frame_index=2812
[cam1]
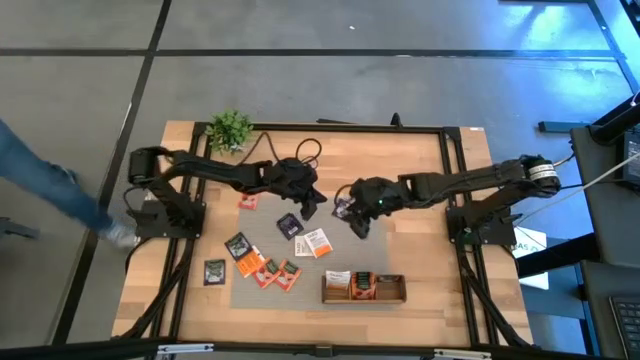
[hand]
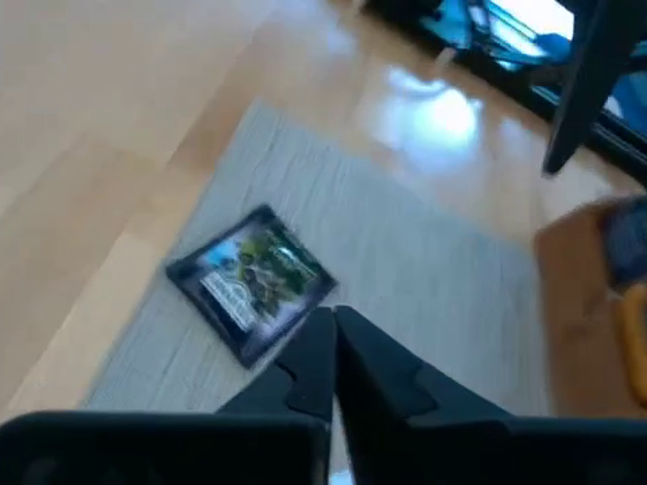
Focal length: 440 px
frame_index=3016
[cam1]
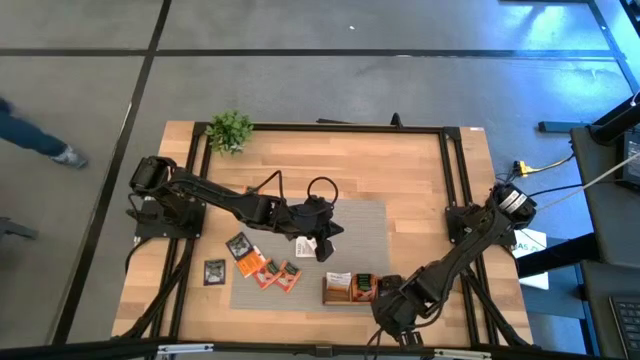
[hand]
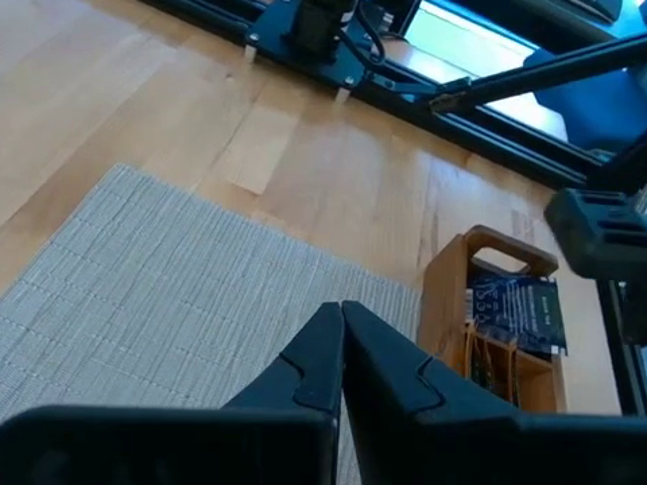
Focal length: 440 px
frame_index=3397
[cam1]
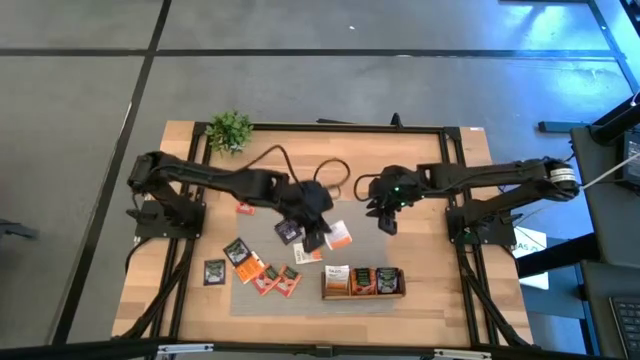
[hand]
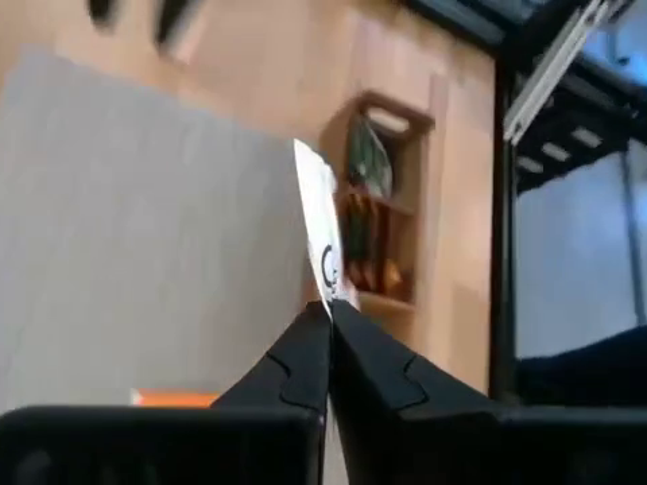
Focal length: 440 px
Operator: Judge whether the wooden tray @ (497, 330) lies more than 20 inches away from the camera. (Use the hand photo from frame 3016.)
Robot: no
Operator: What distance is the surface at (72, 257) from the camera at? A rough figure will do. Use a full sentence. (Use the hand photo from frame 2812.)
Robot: Looking through the camera, the surface at (72, 257) is about 8 inches away.
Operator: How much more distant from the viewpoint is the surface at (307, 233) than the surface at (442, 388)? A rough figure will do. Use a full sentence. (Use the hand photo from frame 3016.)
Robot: The front-to-back separation from the surface at (442, 388) back to the surface at (307, 233) is 11 inches.
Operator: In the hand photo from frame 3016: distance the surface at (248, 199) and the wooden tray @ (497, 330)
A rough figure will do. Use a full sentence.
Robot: Measured point to point, the surface at (248, 199) and the wooden tray @ (497, 330) are 8 inches apart.
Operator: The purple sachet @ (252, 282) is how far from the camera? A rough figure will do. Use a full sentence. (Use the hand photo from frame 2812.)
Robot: The distance from the camera to the purple sachet @ (252, 282) is 9 inches.
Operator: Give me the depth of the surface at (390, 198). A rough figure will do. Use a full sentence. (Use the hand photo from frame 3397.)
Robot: The distance from the camera to the surface at (390, 198) is 14 inches.
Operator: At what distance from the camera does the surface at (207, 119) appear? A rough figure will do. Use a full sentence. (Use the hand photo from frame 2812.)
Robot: From where the picture was taken, the surface at (207, 119) is about 11 inches away.
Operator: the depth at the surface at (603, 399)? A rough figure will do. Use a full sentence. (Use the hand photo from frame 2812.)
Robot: Measured from the camera, the surface at (603, 399) is 10 inches away.
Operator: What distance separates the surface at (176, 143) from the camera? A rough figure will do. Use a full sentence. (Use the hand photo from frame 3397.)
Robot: Measured from the camera, the surface at (176, 143) is 13 inches away.
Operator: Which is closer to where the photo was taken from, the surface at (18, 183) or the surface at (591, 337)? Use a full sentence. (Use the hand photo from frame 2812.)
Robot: Comparing how far the surface at (18, 183) and the surface at (591, 337) are from the camera, the nearer is the surface at (18, 183).
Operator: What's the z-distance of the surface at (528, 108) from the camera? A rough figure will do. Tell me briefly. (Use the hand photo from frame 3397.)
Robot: The depth of the surface at (528, 108) is 20 inches.
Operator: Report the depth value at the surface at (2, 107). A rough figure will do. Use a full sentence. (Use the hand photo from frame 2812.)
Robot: Along the camera's viewing axis, the surface at (2, 107) is 9 inches out.
